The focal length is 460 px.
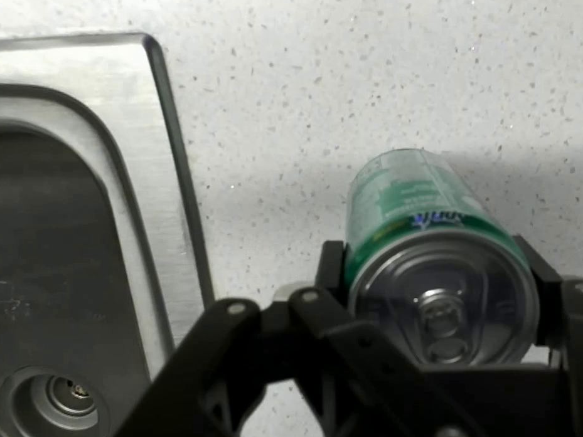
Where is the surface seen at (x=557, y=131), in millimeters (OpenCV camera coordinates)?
(144, -47, 237)

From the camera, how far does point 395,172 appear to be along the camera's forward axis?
0.171m

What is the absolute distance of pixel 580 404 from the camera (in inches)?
2.84

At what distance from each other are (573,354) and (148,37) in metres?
0.234

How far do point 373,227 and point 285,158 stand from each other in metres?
0.126

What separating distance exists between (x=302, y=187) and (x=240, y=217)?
0.040m

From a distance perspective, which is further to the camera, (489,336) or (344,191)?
(344,191)

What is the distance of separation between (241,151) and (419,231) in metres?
0.152

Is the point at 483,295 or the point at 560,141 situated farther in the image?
the point at 560,141

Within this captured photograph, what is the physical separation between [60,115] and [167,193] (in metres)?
0.068

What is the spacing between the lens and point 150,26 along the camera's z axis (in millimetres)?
242

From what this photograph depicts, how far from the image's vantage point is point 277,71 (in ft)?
0.796

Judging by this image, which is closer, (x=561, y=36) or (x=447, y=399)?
(x=447, y=399)

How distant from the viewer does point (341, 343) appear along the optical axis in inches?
3.78

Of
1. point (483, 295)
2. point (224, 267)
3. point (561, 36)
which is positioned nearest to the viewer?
point (483, 295)

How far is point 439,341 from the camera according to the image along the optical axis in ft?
0.426

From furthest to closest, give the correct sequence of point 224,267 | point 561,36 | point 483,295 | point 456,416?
point 224,267 → point 561,36 → point 483,295 → point 456,416

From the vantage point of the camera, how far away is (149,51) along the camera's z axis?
0.241m

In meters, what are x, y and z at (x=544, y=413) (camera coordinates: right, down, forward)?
(0.047, 0.036, 0.081)

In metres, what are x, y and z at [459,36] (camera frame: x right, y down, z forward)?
(0.085, -0.093, 0.228)

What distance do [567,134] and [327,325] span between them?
0.203 metres

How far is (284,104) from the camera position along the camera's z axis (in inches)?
9.74

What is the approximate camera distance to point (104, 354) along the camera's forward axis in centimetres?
32.7
